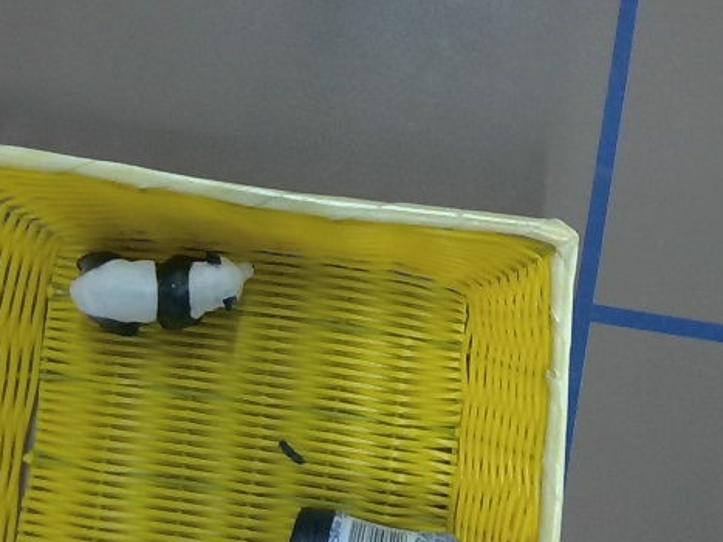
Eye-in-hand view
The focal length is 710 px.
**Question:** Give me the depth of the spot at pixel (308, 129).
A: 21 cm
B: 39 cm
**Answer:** B

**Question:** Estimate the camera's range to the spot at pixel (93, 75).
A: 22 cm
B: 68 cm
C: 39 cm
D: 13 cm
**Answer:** C

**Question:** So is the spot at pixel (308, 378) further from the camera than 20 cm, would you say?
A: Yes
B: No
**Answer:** A

